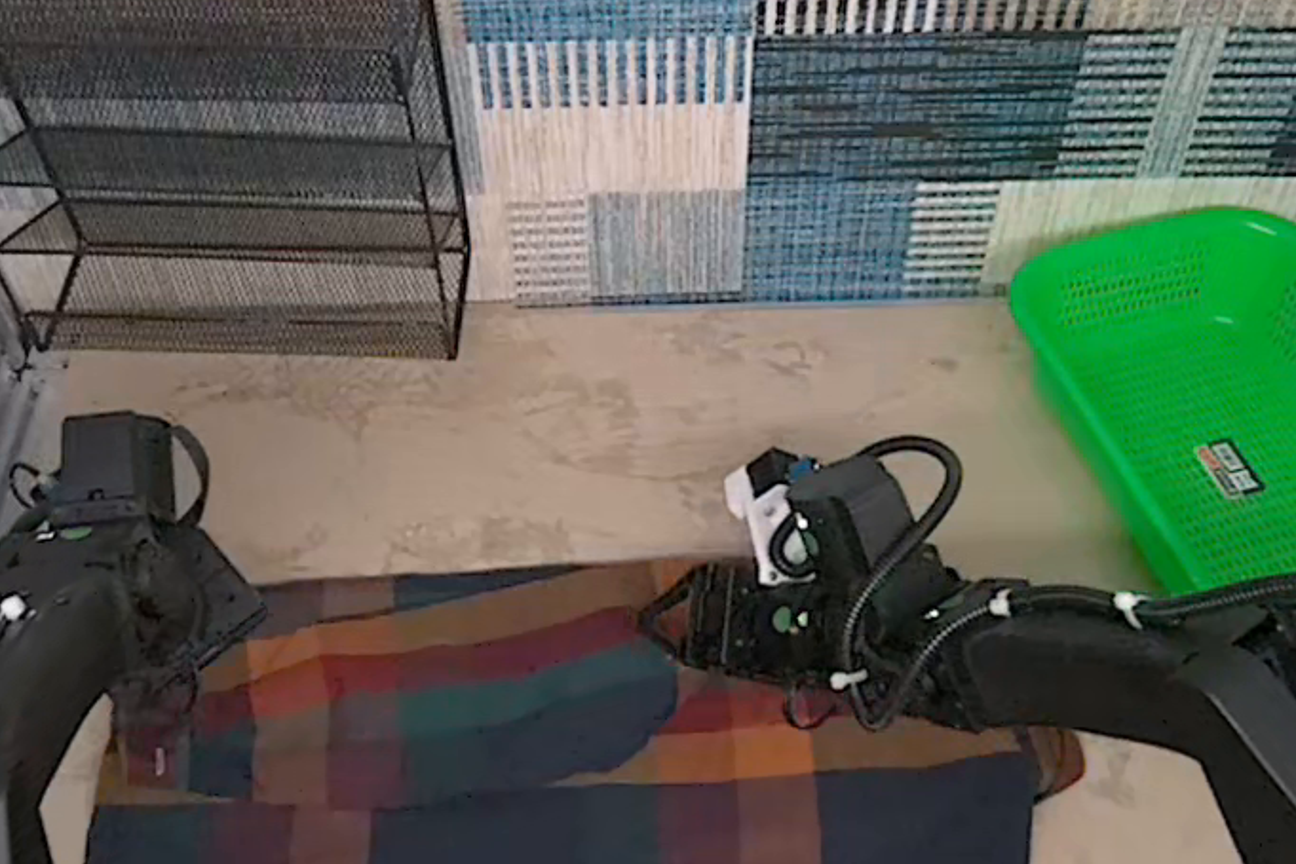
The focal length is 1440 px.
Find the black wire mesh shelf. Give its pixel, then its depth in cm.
(160, 135), 112.8 cm
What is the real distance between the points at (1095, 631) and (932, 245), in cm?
63.8
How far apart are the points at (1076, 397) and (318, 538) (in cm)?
57.3
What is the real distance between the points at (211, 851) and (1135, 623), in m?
0.612
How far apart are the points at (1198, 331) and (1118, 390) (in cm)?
9.7
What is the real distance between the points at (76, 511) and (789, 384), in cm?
61.3
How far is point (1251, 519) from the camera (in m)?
1.091
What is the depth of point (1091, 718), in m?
0.670
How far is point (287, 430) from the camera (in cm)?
117.1
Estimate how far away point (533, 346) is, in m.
1.227
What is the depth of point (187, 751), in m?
0.951
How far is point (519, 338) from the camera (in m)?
1.233
